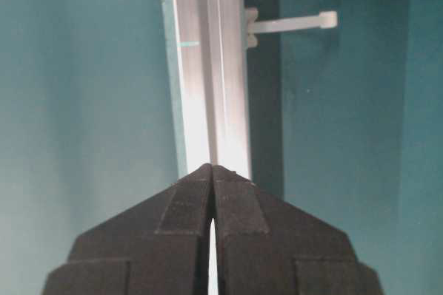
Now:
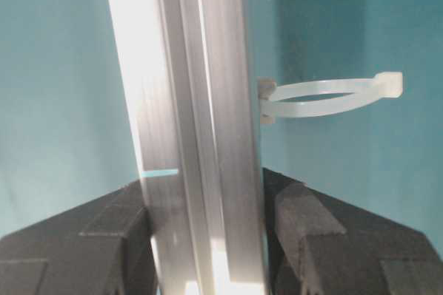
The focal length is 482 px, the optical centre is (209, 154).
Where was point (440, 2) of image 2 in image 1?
out of view
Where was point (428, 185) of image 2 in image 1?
[436, 217]
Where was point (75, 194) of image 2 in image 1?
[23, 212]
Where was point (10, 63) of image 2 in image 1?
out of view
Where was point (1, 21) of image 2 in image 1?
out of view
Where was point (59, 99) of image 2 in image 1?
[8, 95]
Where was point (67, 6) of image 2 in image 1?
out of view
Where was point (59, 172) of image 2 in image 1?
[4, 184]
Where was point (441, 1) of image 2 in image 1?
out of view
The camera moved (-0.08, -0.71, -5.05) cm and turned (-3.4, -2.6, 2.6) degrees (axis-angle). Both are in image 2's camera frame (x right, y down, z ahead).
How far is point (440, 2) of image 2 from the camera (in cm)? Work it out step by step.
Same point in image 1: out of view, so can't triangulate
Depth by eye: about 28.7 cm
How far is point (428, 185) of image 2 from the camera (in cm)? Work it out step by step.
Same point in image 1: (436, 217)
Lens distortion: small
With the camera's turn undone = (436, 217) rotated by (3.4, 2.6, -2.6) degrees = (464, 178)
Disparity in x = 464 - 428 = 36 px
Pixels from centre = 464 - 209 = 255 px
Depth = (focal length * move right - pixels from centre * move ahead) / disparity = (482 * (-0.08) - 255 * (-5.05)) / 36 = (-38.56 - (-1287.75)) / 36 = 1249.19 / 36 = 34.7 cm
